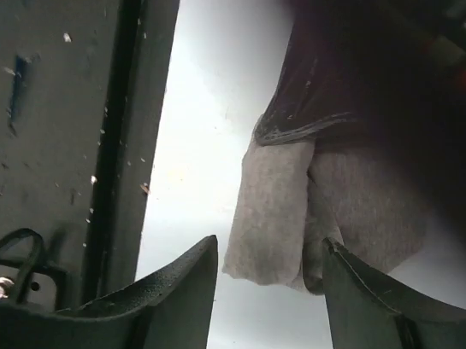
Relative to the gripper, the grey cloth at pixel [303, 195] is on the right.
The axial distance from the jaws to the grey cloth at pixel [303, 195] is 1.4 inches.
